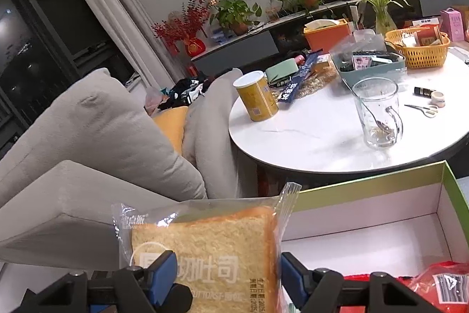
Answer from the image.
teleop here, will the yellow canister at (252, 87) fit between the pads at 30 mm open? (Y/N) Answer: N
